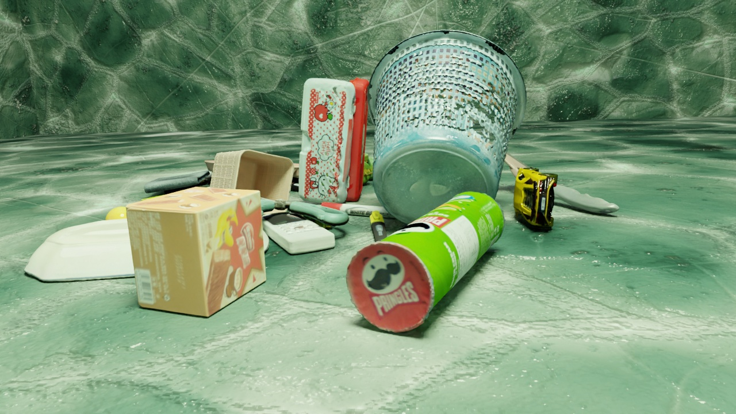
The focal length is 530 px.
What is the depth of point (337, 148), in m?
0.816
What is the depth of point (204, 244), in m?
0.446
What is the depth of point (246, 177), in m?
0.765
